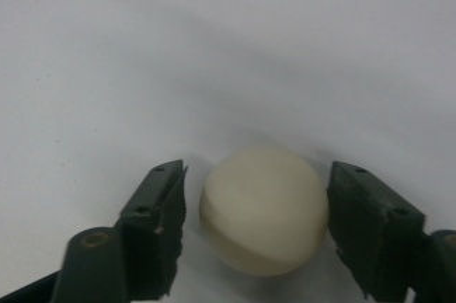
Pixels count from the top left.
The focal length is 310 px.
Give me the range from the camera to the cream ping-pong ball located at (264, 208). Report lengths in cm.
8.9
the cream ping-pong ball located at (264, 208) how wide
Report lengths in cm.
3.4
